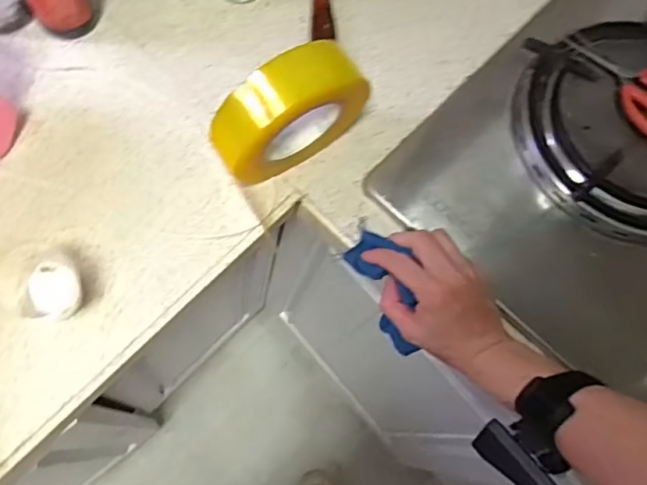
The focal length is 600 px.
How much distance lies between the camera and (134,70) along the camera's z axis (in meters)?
0.61

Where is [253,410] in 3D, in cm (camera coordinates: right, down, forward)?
(-15.9, 36.7, 134.1)

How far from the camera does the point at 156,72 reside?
61.9cm

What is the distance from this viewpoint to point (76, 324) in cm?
52.3

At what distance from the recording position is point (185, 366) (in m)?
1.14

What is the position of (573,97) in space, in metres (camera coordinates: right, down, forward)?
(0.240, -0.144, 0.635)

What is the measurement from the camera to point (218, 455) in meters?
1.31

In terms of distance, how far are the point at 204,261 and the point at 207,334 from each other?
57.2 centimetres

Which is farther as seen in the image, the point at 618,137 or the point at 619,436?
the point at 618,137

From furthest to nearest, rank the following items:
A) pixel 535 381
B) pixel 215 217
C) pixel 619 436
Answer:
pixel 215 217 > pixel 535 381 > pixel 619 436

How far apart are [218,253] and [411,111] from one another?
0.26m

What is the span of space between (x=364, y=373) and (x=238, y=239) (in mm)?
673

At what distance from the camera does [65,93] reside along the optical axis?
0.59 metres

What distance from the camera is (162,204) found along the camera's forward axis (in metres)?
0.57

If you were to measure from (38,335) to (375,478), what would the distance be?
1.07 m

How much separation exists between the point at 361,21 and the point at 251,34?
121mm

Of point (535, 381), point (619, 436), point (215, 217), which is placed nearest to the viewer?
point (619, 436)

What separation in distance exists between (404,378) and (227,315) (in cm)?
32.7

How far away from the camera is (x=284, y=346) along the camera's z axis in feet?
4.51

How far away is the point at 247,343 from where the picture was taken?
1387mm

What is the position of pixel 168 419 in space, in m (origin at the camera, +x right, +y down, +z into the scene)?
(-0.344, 0.389, 1.315)

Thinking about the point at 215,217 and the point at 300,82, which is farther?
the point at 215,217
